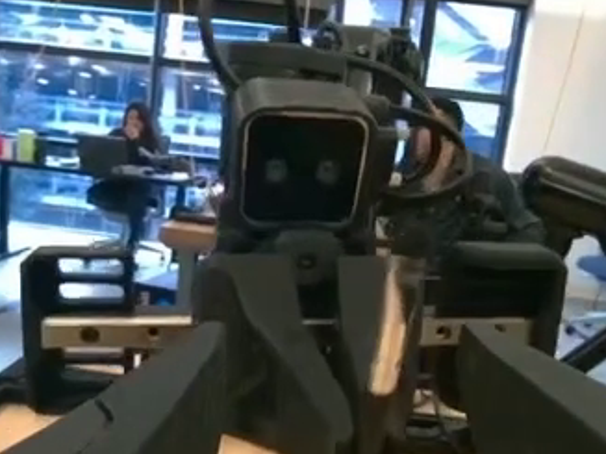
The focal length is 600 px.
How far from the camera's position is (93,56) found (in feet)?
14.094

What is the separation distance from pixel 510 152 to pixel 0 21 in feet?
12.107

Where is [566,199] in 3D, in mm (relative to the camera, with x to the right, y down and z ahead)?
(221, -23, 510)

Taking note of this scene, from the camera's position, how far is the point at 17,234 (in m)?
3.982

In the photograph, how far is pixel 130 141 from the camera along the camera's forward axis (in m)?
3.752

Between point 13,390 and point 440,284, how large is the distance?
0.574 meters

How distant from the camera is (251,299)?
179 millimetres

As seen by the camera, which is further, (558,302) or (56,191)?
(56,191)

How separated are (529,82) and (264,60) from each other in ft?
13.500

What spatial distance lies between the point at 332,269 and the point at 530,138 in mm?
4107

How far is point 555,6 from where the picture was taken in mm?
3957

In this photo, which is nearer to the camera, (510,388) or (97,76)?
(510,388)

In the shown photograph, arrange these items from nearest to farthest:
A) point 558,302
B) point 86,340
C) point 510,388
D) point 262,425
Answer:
point 510,388
point 262,425
point 86,340
point 558,302

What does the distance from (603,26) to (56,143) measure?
3569 millimetres

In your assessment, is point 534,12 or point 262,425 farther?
point 534,12

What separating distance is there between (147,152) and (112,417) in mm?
3860

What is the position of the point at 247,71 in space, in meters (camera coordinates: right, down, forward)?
(-0.024, -0.066, 0.259)

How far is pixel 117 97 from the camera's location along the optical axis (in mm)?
4318

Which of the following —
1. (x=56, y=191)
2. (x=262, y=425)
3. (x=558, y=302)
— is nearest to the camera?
(x=262, y=425)

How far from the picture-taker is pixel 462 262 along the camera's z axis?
21.5 cm

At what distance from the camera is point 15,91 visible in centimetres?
433.6

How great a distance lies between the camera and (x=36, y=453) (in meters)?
0.060

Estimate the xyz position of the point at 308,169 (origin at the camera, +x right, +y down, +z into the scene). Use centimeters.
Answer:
(0.2, -2.1, 21.8)
